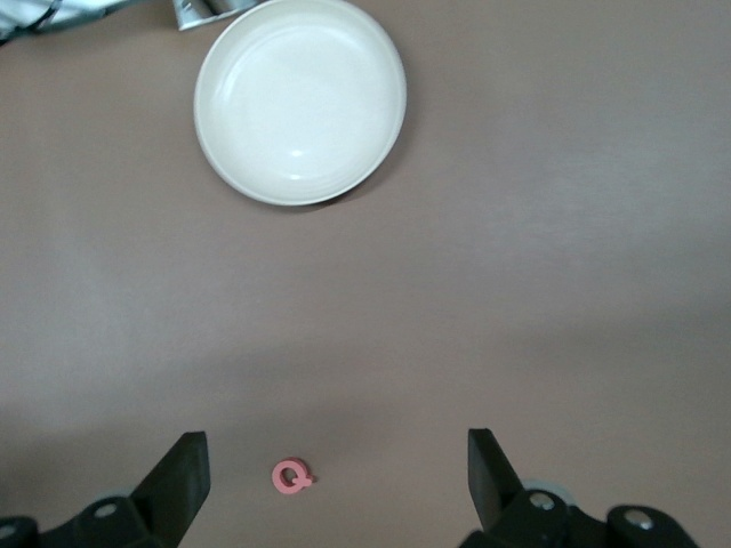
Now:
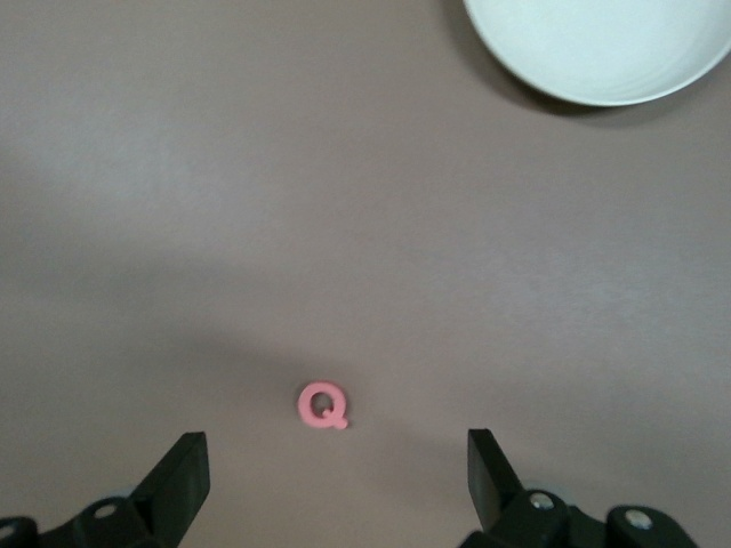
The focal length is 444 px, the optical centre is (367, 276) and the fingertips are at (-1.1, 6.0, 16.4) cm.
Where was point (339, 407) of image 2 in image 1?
[302, 473]
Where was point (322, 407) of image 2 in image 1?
[290, 477]
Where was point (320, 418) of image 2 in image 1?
[291, 486]
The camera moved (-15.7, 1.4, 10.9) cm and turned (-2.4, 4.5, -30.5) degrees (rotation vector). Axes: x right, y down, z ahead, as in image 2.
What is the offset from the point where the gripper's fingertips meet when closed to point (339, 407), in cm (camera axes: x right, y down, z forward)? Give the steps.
Match in image 1: (302, 473)
Lens distortion: small
Corrected for the turn = (302, 473) rotated by (2.4, -4.5, 30.5) degrees = (181, 387)
Parallax in x = 181 − 339 = -158 px
Pixels from centre = 181 − 367 = -186 px
Depth = (focal length × move right − pixels from centre × move ahead) ÷ parallax = (444 × (-15.7) − (-186) × 10.9) ÷ (-158) = (-6970.8 − (-2027.4)) ÷ (-158) = -4943.4 ÷ (-158) = 31.3 cm
Right of the camera = (x − centre x) × depth ÷ focal length = (339 − 367) × 31.3 ÷ 444 = -2.0 cm
Down from the camera = (y − centre y) × depth ÷ focal length = (407 − 276) × 31.3 ÷ 444 = 9.2 cm
From the fingertips = (right, down, depth) − fingertips = (-2.0, 9.2, 31.3) − (-1.1, 6.0, 16.4) = (-0.9, 3.2, 14.9) cm
Would the fingertips close on that exact spot? no
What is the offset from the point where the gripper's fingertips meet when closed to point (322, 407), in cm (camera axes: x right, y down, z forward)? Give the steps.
Match in image 1: (290, 477)
Lens distortion: small
Corrected for the turn = (290, 477) rotated by (2.4, -4.5, 30.5) degrees = (168, 384)
Parallax in x = 168 − 322 = -154 px
Pixels from centre = 168 − 367 = -199 px
Depth = (focal length × move right − pixels from centre × move ahead) ÷ parallax = (444 × (-15.7) − (-199) × 10.9) ÷ (-154) = (-6970.8 − (-2169.1)) ÷ (-154) = -4801.7 ÷ (-154) = 31.2 cm
Right of the camera = (x − centre x) × depth ÷ focal length = (322 − 367) × 31.2 ÷ 444 = -3.2 cm
Down from the camera = (y − centre y) × depth ÷ focal length = (407 − 276) × 31.2 ÷ 444 = 9.2 cm
From the fingertips = (right, down, depth) − fingertips = (-3.2, 9.2, 31.2) − (-1.1, 6.0, 16.4) = (-2.1, 3.2, 14.8) cm
Would the fingertips close on that exact spot? no
